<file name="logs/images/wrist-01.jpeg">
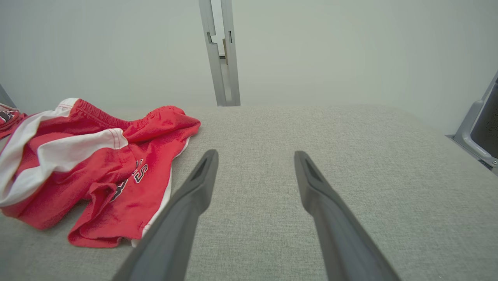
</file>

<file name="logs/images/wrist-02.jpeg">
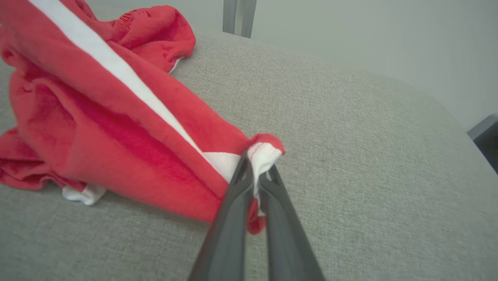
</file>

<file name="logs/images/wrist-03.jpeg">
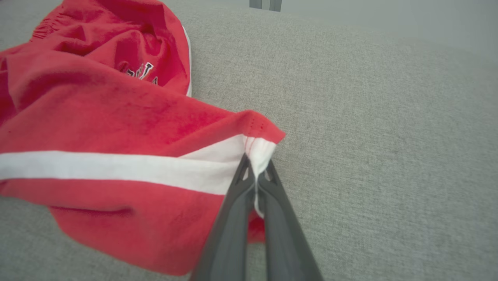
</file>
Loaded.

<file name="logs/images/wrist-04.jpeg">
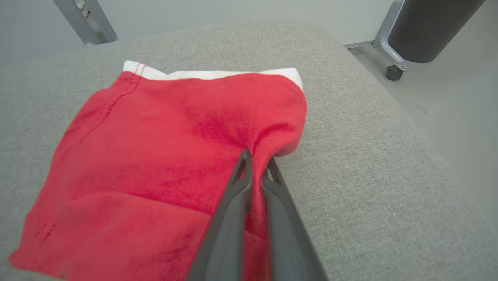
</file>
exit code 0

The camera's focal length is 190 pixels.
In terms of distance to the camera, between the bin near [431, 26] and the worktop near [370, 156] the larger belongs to the bin.
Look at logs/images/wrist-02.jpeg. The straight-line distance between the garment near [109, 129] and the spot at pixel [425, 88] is 873 mm.
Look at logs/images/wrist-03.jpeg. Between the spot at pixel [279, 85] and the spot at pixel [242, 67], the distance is 43 mm.
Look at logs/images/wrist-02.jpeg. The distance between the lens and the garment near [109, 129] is 116 mm.
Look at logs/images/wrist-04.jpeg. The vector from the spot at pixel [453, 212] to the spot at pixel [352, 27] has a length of 790 mm.
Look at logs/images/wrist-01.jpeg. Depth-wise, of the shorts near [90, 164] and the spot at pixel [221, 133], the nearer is the shorts near [90, 164].
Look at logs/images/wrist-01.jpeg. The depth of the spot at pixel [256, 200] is 217 mm.
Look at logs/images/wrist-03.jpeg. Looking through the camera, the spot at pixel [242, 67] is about 195 mm away.
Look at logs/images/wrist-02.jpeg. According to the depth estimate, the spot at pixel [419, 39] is 534 mm from the camera.
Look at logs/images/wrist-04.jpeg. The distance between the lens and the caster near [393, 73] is 733 mm.
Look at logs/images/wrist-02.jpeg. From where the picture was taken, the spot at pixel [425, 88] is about 631 mm away.
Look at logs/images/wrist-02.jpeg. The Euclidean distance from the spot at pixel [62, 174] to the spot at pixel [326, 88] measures 273 mm.
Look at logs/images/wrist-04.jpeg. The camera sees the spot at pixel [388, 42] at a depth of 782 mm.
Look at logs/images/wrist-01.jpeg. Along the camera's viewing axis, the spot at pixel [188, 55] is 676 mm out.
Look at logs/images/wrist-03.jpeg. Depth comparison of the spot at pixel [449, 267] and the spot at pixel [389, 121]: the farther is the spot at pixel [389, 121].
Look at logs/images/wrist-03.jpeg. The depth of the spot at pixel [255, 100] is 170 mm.
